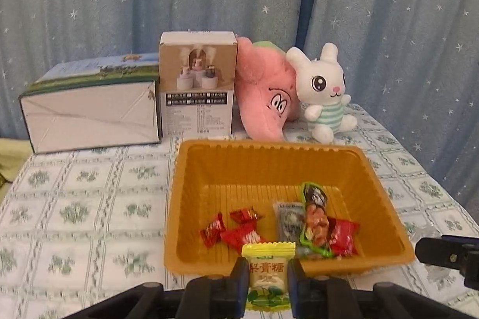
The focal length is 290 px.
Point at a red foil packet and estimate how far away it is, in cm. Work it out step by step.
Location: (211, 235)
Edge pixels: (203, 242), (223, 222)
Span in the image = √((223 − 203)² + (242 − 222)²) = 28 px
Actual span ≈ 3.5 cm
Depth = focal length × actual span ÷ span in the image = 290 × 3.5 ÷ 28 = 36.2 cm
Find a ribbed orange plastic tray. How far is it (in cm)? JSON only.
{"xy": [224, 177], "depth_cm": 42.0}
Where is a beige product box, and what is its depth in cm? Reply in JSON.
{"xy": [198, 62], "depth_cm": 43.9}
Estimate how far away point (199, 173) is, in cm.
40.4
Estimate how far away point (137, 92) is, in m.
0.422
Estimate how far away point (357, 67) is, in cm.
69.5
